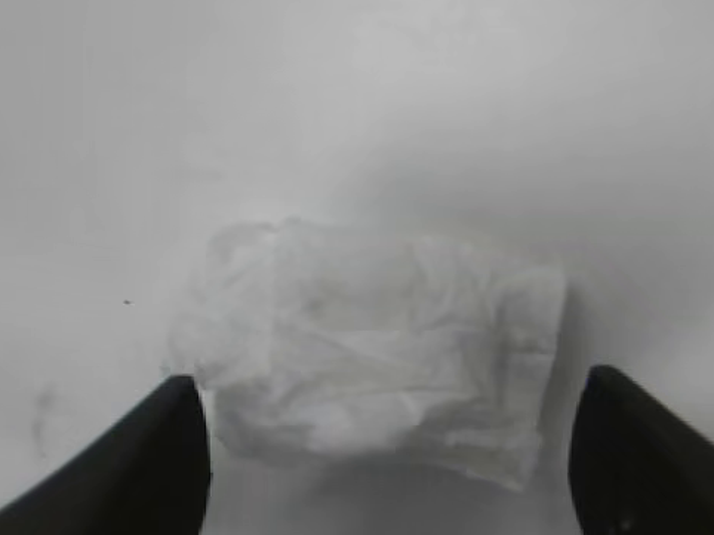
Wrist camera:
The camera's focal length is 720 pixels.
Edge to edge, the crumpled white waste paper spans 4 centimetres.
Tip to tip, the crumpled white waste paper measures about 7 centimetres.
Looking through the camera, the crumpled white waste paper is about 13 centimetres away.
